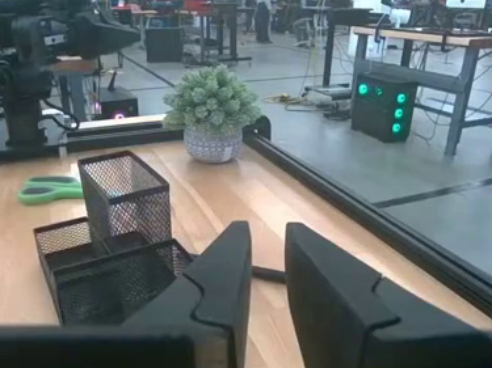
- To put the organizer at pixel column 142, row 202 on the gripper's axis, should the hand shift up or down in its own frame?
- Down.
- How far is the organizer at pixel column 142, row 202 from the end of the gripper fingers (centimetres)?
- Approx. 25.6 cm.
